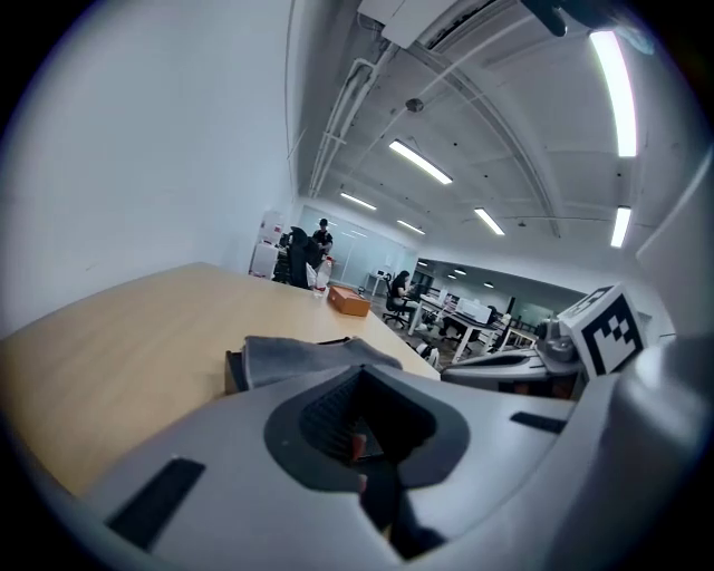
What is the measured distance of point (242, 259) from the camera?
158.0 cm

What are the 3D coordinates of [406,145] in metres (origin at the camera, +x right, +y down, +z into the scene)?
(0.720, -2.070, 1.995)

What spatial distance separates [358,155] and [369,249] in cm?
259.8

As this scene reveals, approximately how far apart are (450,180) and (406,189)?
2.083 metres

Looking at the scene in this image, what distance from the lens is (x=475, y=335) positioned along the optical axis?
9.075 ft

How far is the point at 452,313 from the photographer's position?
97.51 inches

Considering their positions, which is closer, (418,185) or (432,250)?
(418,185)

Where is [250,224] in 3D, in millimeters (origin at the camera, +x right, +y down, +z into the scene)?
(-1105, -633, 1507)

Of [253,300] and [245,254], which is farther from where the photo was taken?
[245,254]

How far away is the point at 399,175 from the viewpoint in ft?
12.201

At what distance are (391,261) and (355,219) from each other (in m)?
1.719

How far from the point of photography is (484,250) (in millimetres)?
4197

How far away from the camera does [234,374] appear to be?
6.40 inches

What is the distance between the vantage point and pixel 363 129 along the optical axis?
8.320 ft

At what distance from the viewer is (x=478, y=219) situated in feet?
13.879

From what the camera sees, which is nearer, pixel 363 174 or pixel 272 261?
pixel 272 261

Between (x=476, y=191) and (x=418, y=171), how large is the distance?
1458 mm
